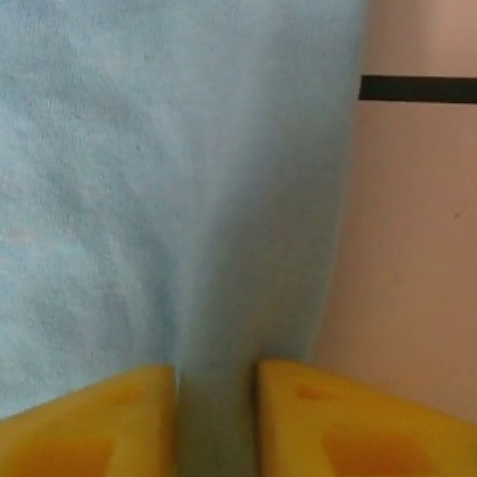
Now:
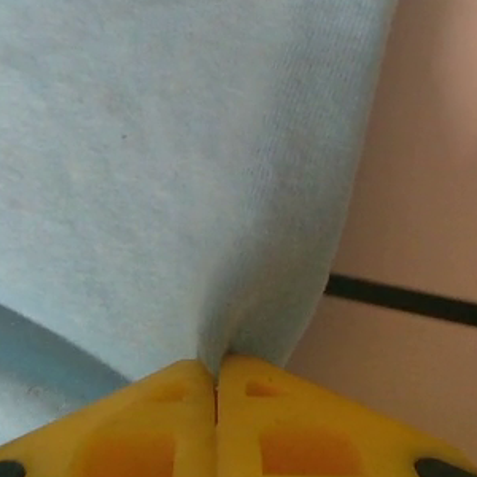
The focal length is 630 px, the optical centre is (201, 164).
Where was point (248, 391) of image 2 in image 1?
on the gripper
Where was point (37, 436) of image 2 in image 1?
on the gripper
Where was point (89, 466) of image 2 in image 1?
on the gripper
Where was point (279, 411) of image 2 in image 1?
on the gripper
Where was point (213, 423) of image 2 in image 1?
on the gripper
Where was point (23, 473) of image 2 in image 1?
on the gripper
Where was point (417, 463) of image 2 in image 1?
on the gripper
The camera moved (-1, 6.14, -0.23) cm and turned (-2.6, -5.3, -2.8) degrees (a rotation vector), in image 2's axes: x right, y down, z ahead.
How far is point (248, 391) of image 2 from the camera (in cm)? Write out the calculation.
Same point in image 1: it moves with the camera, so can't triangulate
Estimated depth ~ 8.0 cm
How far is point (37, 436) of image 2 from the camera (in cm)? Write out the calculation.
Same point in image 1: it moves with the camera, so can't triangulate
Estimated depth ~ 6.9 cm
